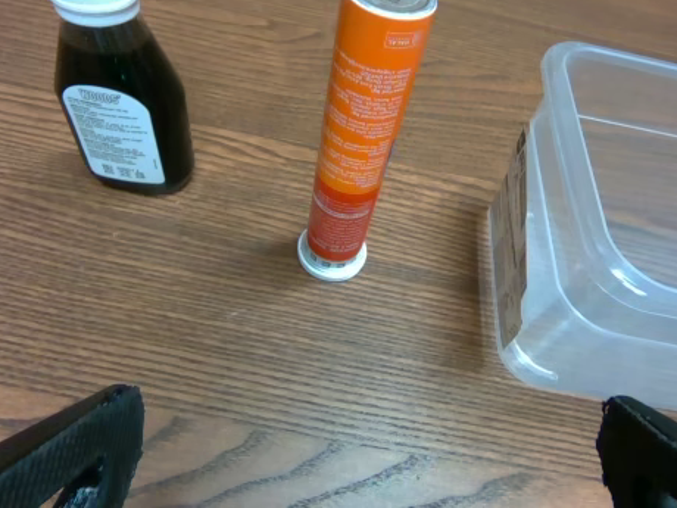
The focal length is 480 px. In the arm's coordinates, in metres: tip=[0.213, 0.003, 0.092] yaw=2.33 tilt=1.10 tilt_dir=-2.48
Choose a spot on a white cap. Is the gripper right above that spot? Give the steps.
White cap: at (94, 0)
Going straight down, the gripper lands at: (312, 496)
Gap right in the image ≈ -0.096 m
Gap up in the image ≈ 0.135 m
Image right, in the arm's axes = (cos(yaw), sin(yaw)) = (cos(2.33), sin(2.33)) = (-0.688, 0.725)
Image up, in the arm's axes = (-sin(yaw), cos(yaw)) = (-0.725, -0.688)
Move = gap right * image right + gap up * image up = -0.096 * (-0.688, 0.725) + 0.135 * (-0.725, -0.688) = (-0.032, -0.162) m
New position = tip + move = (0.213, 0.003) + (-0.032, -0.162) = (0.181, -0.159) m
Length of the move = sqrt((-0.032)^2 + (-0.162)^2) = 0.165 m
Lined up (within 0.02 m)? 0.165 >= 0.02, so no
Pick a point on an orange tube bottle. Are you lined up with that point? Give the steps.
Orange tube bottle: at (389, 5)
Going straight down, the gripper lands at: (312, 496)
Gap right in the image ≈ -0.001 m
Gap up in the image ≈ 0.100 m
Image right, in the arm's axes = (cos(yaw), sin(yaw)) = (cos(2.33), sin(2.33)) = (-0.688, 0.725)
Image up, in the arm's axes = (-sin(yaw), cos(yaw)) = (-0.725, -0.688)
Move = gap right * image right + gap up * image up = -0.001 * (-0.688, 0.725) + 0.100 * (-0.725, -0.688) = (-0.072, -0.070) m
New position = tip + move = (0.213, 0.003) + (-0.072, -0.070) = (0.141, -0.067) m
Length of the move = sqrt((-0.072)^2 + (-0.070)^2) = 0.100 m
Lined up (within 0.02 m)? 0.100 >= 0.02, so no
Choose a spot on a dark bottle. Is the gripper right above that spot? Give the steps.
Dark bottle: at (118, 83)
Going straight down, the gripper lands at: (312, 496)
Gap right in the image ≈ -0.095 m
Gap up in the image ≈ 0.133 m
Image right, in the arm's axes = (cos(yaw), sin(yaw)) = (cos(2.33), sin(2.33)) = (-0.688, 0.725)
Image up, in the arm's axes = (-sin(yaw), cos(yaw)) = (-0.725, -0.688)
Move = gap right * image right + gap up * image up = -0.095 * (-0.688, 0.725) + 0.133 * (-0.725, -0.688) = (-0.031, -0.160) m
New position = tip + move = (0.213, 0.003) + (-0.031, -0.160) = (0.182, -0.157) m
Length of the move = sqrt((-0.031)^2 + (-0.160)^2) = 0.163 m
Lined up (within 0.02 m)? 0.163 >= 0.02, so no
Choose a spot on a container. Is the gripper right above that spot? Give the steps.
Container: at (664, 214)
Going straight down, the gripper lands at: (312, 496)
Gap right in the image ≈ 0.215 m
Gap up in the image ≈ 0.171 m
Image right, in the arm's axes = (cos(yaw), sin(yaw)) = (cos(2.33), sin(2.33)) = (-0.688, 0.725)
Image up, in the arm's axes = (-sin(yaw), cos(yaw)) = (-0.725, -0.688)
Move = gap right * image right + gap up * image up = 0.215 * (-0.688, 0.725) + 0.171 * (-0.725, -0.688) = (-0.272, 0.038) m
New position = tip + move = (0.213, 0.003) + (-0.272, 0.038) = (-0.059, 0.041) m
Length of the move = sqrt((-0.272)^2 + 0.038^2) = 0.275 m
Lined up (within 0.02 m)? 0.275 >= 0.02, so no
